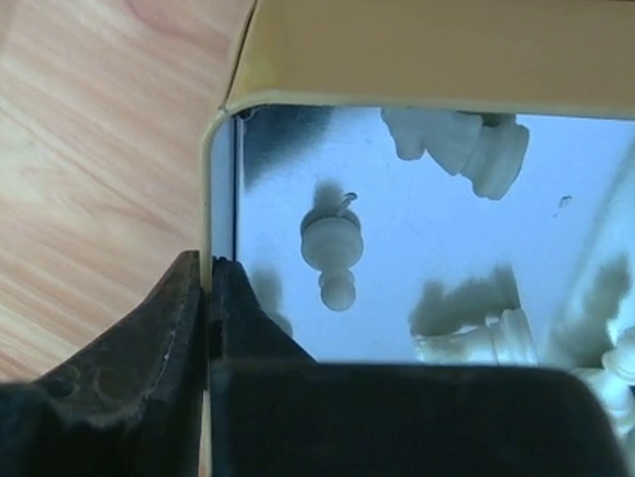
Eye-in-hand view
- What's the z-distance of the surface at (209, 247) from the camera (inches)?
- Estimated at 4.8 in.
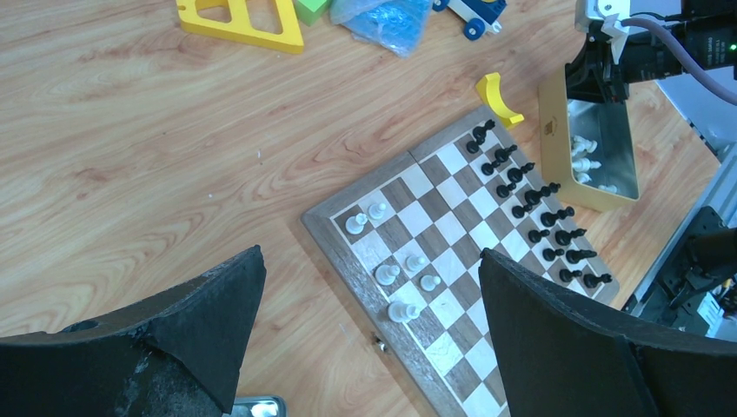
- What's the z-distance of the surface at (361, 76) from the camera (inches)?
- Estimated at 18.1 in.
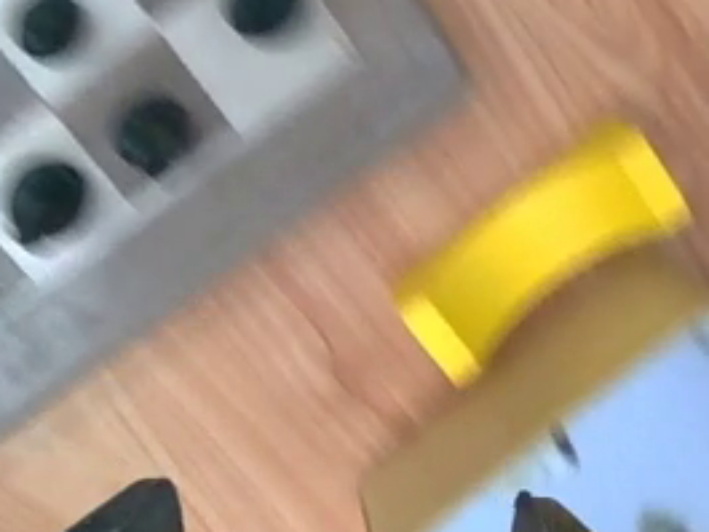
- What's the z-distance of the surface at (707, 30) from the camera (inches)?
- Estimated at 11.9 in.
